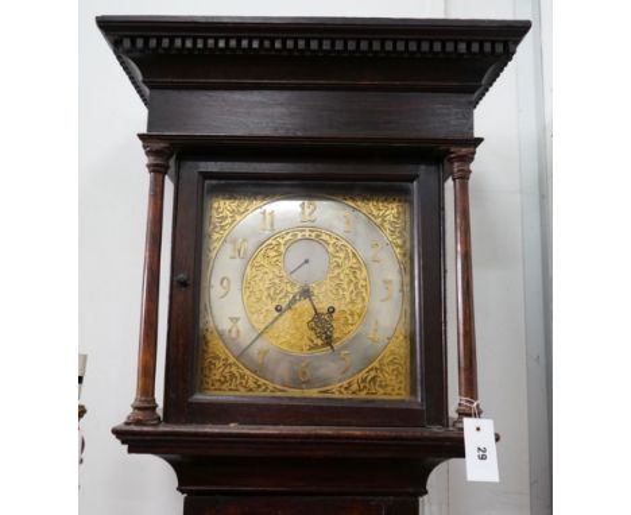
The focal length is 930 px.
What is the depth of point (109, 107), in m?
1.648
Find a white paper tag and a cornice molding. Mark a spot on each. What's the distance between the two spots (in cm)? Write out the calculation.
White paper tag: at (480, 449), depth ≈ 122.8 cm
Cornice molding: at (316, 45), depth ≈ 128.4 cm
Difference in the image plane ≈ 58.5 cm
Depth difference = 128.4 - 122.8 = 5.6 cm
Straight-line distance = √(difference in the image plane² + depth difference²) = √(58.5² + 5.6²) = 58.8 cm
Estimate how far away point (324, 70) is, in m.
1.318
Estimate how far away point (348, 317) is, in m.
1.307
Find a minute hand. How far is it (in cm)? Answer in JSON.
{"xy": [277, 317], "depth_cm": 130.7}
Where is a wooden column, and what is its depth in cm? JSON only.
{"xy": [150, 285], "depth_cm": 128.7}
